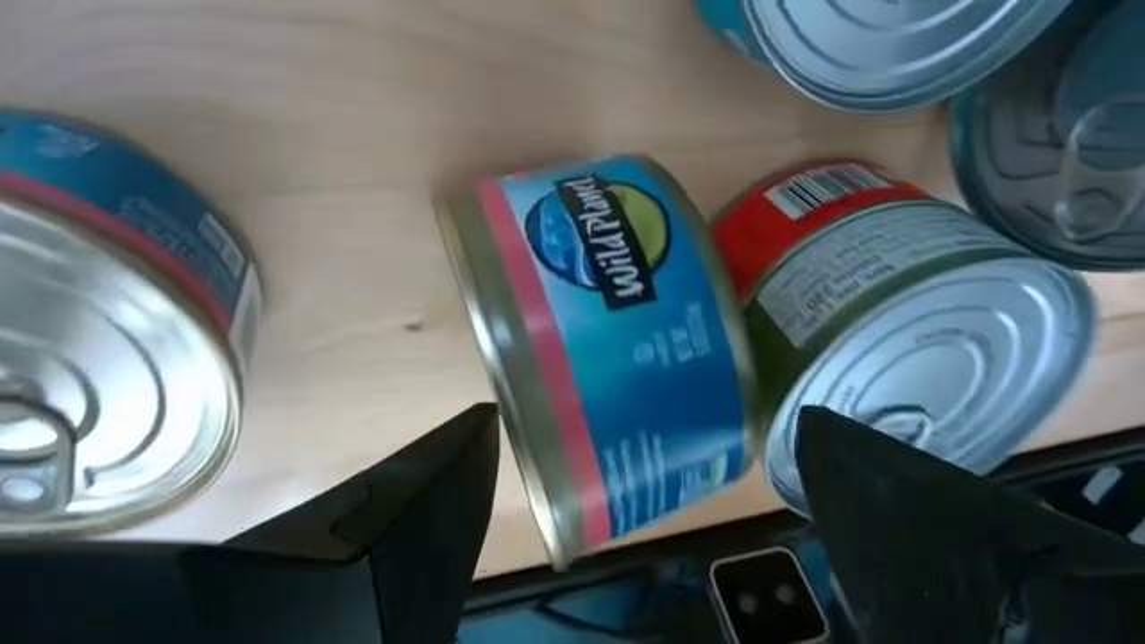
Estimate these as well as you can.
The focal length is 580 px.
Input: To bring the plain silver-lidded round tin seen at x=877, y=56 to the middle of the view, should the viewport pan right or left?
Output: Right.
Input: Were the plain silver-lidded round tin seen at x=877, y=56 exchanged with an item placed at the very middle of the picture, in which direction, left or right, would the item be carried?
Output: Right.
